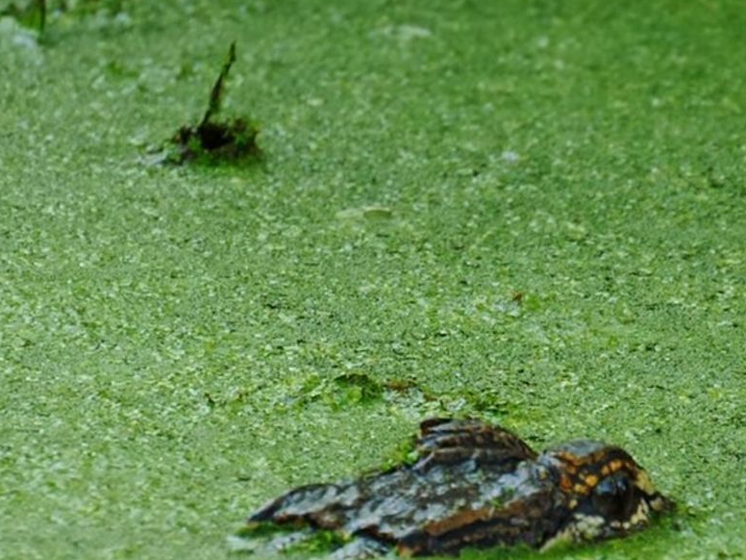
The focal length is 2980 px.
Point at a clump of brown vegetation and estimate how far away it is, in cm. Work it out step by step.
Position in the image: (215, 130)
Opposite edges: (198, 161), (236, 45)
Span in pixels = √((236 − 198)² + (161 − 45)²) = 122 px
True span ≈ 6.5 cm
Distance from the camera = focal length × true span ÷ span in pixels = 2980 × 6.5 ÷ 122 = 158.8 cm
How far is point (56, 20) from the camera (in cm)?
177.8
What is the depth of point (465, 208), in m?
1.539
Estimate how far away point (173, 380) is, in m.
1.349
